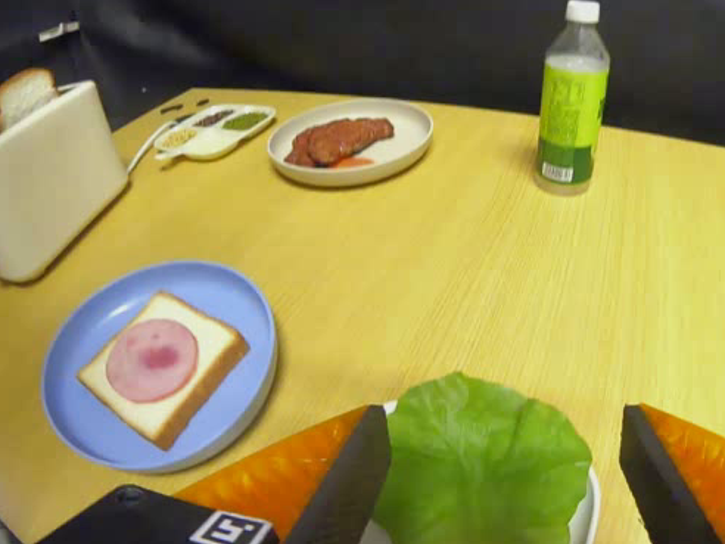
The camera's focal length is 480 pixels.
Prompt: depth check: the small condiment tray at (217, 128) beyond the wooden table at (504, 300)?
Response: Yes

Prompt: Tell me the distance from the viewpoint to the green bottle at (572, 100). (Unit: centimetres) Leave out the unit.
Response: 39.1

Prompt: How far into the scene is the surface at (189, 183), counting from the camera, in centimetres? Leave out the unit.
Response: 59.1

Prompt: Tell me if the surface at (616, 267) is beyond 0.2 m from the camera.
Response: Yes

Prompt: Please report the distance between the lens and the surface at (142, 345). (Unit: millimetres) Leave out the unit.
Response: 321

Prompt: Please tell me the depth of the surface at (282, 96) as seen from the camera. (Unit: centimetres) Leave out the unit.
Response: 79.8

